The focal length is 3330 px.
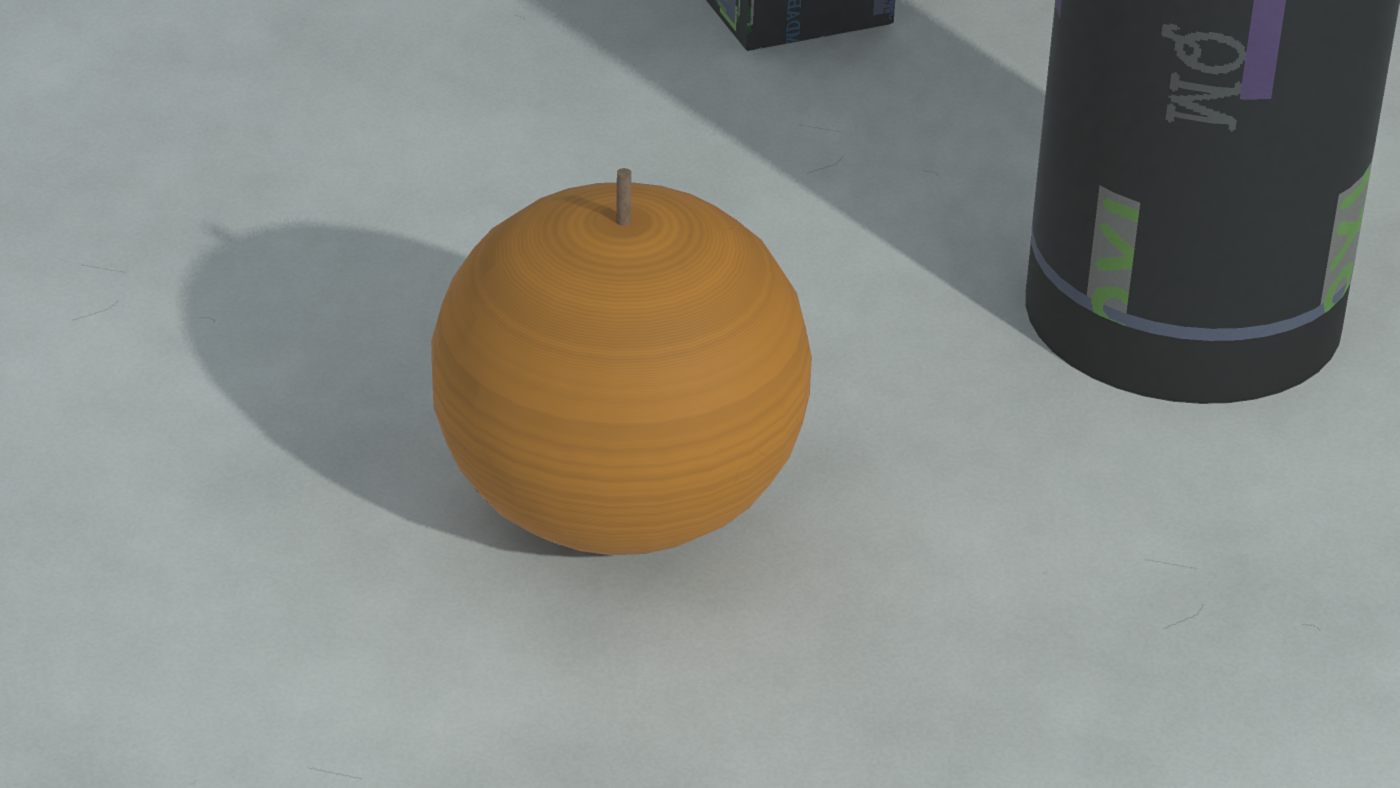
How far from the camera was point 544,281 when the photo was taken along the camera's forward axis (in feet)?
1.857

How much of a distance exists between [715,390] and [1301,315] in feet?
0.439

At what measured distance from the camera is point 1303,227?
24.46 inches

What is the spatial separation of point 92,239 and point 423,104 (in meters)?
0.084

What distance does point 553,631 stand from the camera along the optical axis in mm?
582

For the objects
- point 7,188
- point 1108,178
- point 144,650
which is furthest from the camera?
point 7,188

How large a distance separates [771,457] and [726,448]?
0.53 inches

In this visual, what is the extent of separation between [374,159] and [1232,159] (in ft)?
0.628

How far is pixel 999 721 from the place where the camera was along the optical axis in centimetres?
56.7

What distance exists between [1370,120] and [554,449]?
0.171m

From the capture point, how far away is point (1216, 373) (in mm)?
637

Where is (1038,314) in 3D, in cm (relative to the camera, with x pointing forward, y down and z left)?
(65.6, -1.6, -6.7)

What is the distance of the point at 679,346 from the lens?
0.561 metres

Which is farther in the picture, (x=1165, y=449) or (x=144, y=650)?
(x=1165, y=449)

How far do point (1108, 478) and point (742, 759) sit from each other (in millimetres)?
105

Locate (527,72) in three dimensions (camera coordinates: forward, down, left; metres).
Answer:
(0.733, -0.071, 0.038)

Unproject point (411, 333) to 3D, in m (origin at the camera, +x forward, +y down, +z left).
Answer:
(0.653, -0.012, 0.057)

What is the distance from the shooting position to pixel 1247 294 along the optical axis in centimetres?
62.6

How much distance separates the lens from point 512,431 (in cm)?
56.6

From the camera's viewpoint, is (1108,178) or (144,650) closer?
(144,650)

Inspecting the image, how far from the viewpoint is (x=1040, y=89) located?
733 millimetres

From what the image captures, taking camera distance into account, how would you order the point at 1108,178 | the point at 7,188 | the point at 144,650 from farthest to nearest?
the point at 7,188 > the point at 1108,178 > the point at 144,650

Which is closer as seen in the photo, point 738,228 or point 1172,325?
point 738,228
